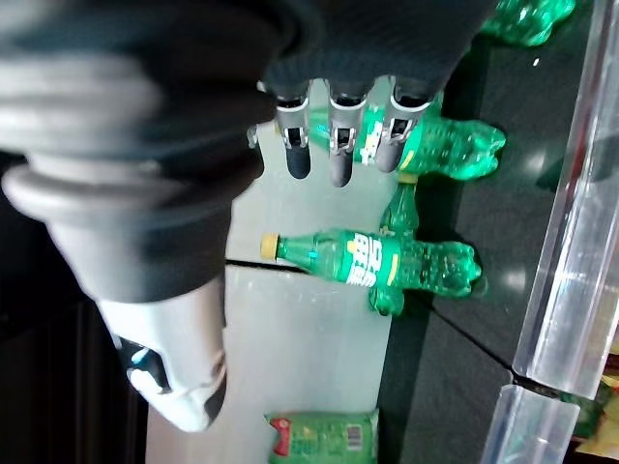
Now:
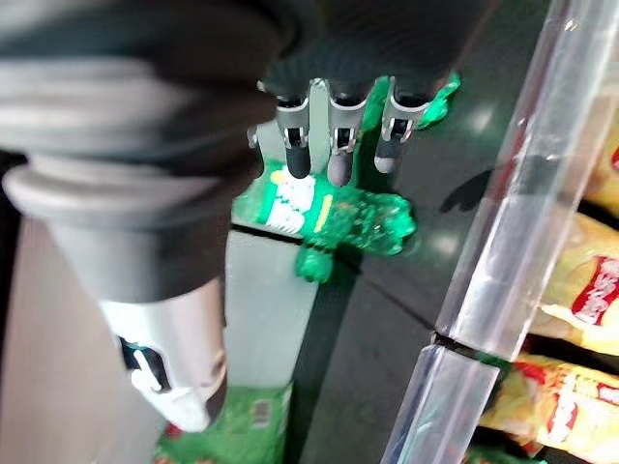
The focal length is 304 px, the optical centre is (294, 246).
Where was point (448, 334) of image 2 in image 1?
[525, 374]
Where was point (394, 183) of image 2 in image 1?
[455, 226]
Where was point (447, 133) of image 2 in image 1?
[502, 183]
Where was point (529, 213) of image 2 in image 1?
[589, 263]
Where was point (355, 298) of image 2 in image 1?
[431, 332]
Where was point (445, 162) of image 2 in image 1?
[503, 211]
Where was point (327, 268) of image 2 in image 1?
[400, 302]
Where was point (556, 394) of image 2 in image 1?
out of view
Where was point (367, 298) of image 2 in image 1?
[443, 333]
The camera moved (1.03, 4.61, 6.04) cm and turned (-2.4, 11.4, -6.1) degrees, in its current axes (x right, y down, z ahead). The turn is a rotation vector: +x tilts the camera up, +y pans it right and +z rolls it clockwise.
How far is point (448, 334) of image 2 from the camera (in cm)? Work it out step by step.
Match in image 1: (525, 374)
Lens distortion: small
Without the rotation = (525, 374) rotated by (2.4, -11.4, 6.1) degrees = (427, 364)
Parallax in y = 364 - 334 = 30 px
Pixels from centre = 364 - 246 = 118 px
Depth = (focal length * move down - pixels from centre * move ahead) / parallax = (304 * 4.61 - 118 * 6.04) / 30 = (1401.44 - 712.72) / 30 = 688.72 / 30 = 23.0 cm
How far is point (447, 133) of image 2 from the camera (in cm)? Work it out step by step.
Match in image 1: (502, 183)
Lens distortion: small
Without the rotation = (502, 183) rotated by (2.4, -11.4, 6.1) degrees = (430, 194)
Parallax in y = 194 - 133 = 61 px
Pixels from centre = 194 - 246 = -52 px
Depth = (focal length * move down - pixels from centre * move ahead) / parallax = (304 * 4.61 - (-52) * 6.04) / 61 = (1401.44 - (-314.08)) / 61 = 1715.52 / 61 = 28.1 cm
